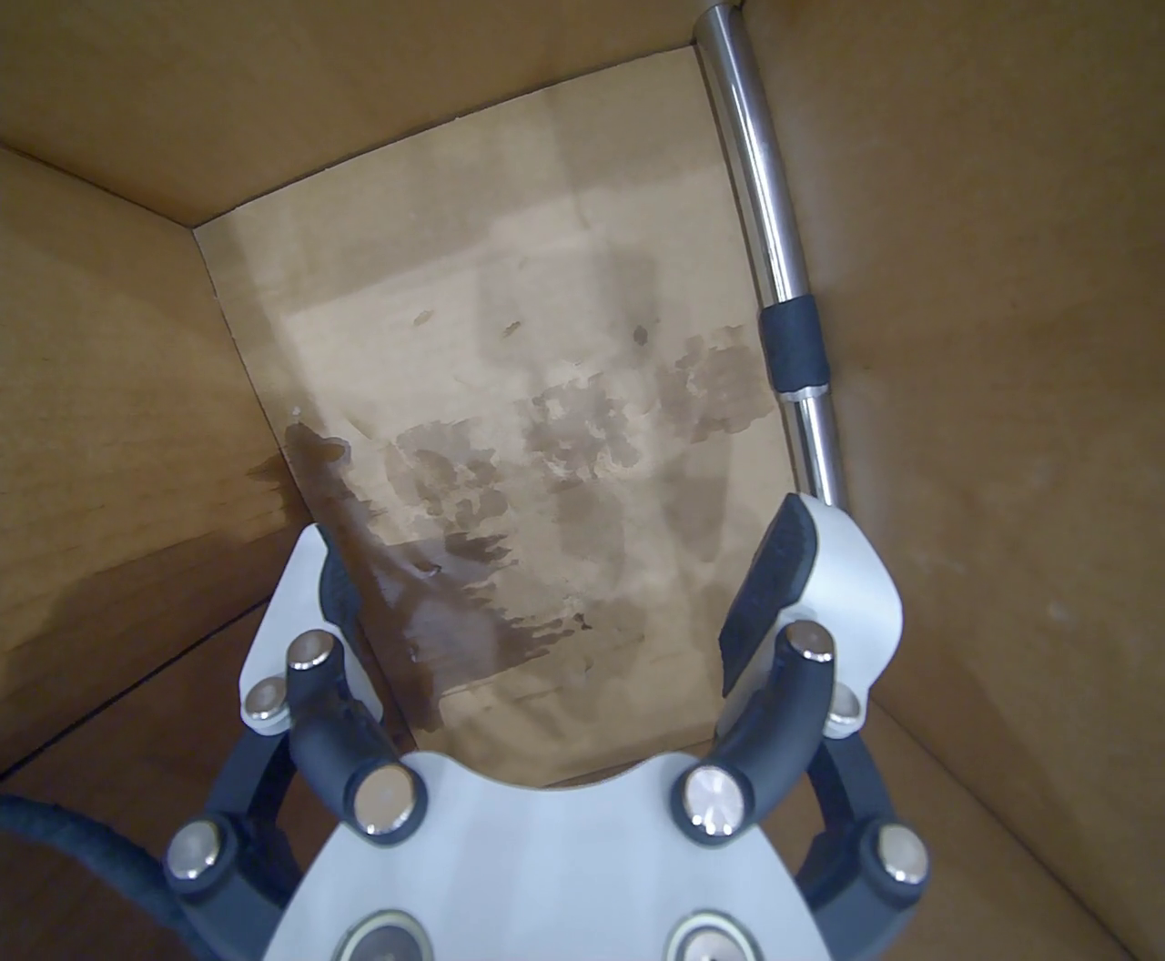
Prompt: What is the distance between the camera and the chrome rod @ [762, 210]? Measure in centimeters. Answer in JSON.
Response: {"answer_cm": 15.5}

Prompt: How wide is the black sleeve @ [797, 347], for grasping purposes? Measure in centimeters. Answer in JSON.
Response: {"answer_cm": 2.1}

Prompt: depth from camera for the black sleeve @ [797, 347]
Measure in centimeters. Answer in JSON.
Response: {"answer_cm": 16.2}

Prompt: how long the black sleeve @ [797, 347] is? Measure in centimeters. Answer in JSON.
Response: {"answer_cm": 3.4}

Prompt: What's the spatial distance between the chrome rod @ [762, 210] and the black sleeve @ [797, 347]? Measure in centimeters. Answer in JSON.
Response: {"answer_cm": 5.2}

